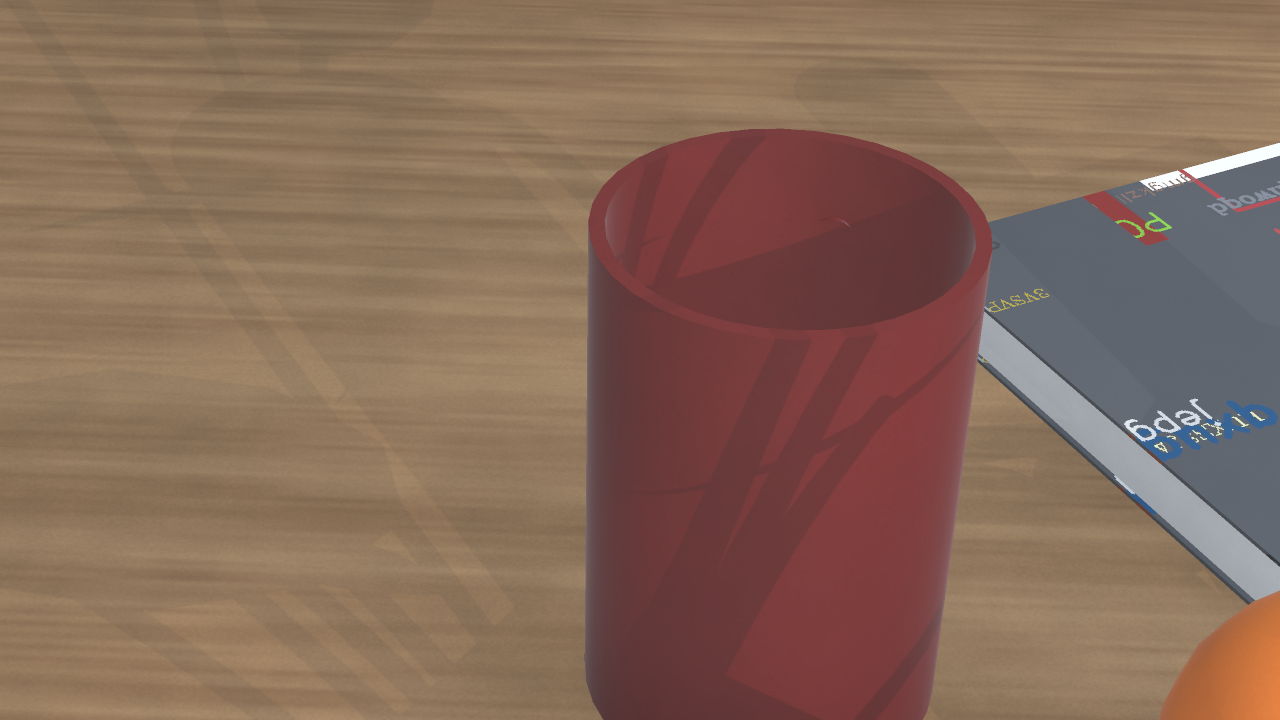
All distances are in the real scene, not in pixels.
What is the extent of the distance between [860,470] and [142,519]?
188 millimetres

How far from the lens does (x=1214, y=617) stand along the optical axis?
0.464 metres

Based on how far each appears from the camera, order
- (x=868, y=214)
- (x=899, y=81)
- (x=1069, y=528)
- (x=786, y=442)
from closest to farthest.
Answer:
(x=786, y=442), (x=868, y=214), (x=1069, y=528), (x=899, y=81)

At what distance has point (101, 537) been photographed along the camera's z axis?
47.8 cm

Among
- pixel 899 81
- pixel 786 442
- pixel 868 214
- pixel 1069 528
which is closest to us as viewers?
pixel 786 442

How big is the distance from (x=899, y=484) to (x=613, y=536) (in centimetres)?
5.7

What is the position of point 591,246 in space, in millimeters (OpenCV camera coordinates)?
(-9, -20, 381)

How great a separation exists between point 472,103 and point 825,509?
0.303 meters

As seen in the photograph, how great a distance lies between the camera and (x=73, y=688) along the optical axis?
439mm

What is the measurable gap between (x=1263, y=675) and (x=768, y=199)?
0.132 m

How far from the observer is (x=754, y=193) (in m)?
0.421

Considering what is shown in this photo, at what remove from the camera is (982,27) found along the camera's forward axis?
70.0 centimetres

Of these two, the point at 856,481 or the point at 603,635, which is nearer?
the point at 856,481

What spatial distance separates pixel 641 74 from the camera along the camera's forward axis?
2.190 ft

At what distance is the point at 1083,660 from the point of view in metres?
0.452

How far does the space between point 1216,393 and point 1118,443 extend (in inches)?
1.10

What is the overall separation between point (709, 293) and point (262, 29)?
0.998ft

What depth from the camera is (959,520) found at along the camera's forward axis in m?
0.489

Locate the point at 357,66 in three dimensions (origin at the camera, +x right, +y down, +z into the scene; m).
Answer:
(-0.089, -0.092, 0.668)

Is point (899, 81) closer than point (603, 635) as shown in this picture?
No

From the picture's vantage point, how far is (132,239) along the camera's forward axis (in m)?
0.581

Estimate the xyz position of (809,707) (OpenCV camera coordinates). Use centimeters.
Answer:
(3.2, 6.6, 40.6)

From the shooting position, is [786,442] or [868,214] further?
[868,214]
